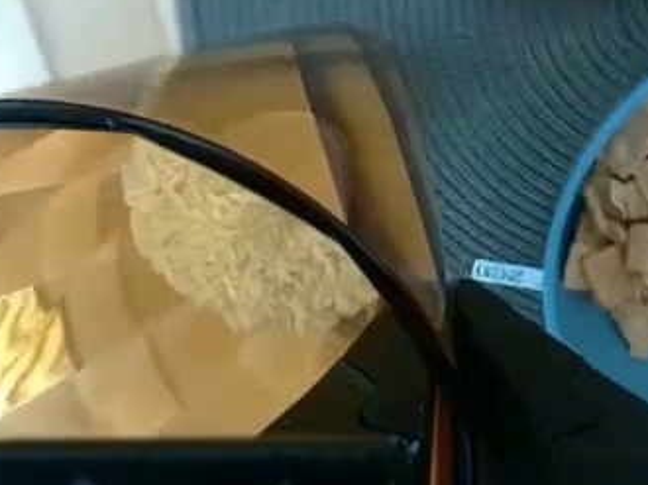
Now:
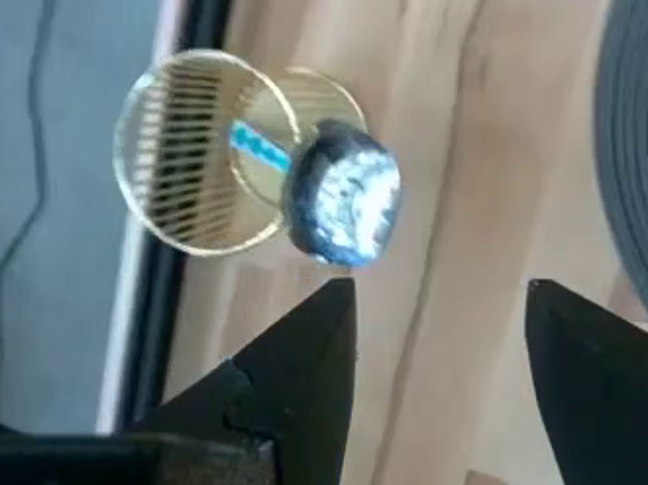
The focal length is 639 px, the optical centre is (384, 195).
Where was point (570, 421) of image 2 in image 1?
on the gripper
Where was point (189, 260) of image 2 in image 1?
out of view
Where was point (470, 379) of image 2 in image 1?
hidden
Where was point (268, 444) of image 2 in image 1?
on the gripper
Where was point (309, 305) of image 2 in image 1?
on the gripper
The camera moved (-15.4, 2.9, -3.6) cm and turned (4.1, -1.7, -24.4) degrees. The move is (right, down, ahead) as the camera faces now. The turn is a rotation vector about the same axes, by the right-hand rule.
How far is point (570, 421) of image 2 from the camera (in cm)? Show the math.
Same point in image 1: it moves with the camera, so can't triangulate
Depth by eye ~ 8.7 cm
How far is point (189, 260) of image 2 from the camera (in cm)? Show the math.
Same point in image 1: out of view, so can't triangulate
Depth by eye ~ 36.8 cm
